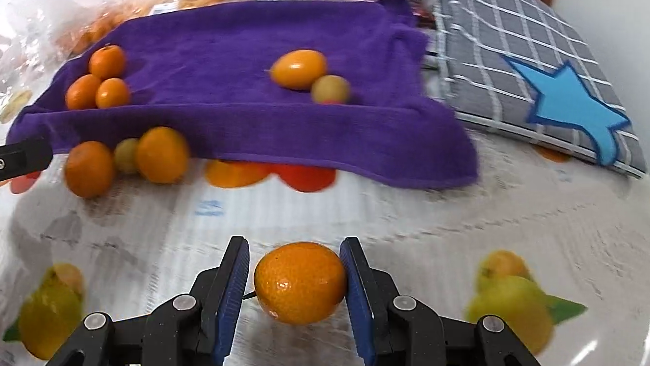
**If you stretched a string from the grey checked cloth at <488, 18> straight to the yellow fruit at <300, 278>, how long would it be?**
346 millimetres.

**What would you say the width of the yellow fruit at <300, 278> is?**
31 millimetres.

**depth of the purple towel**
259 millimetres.

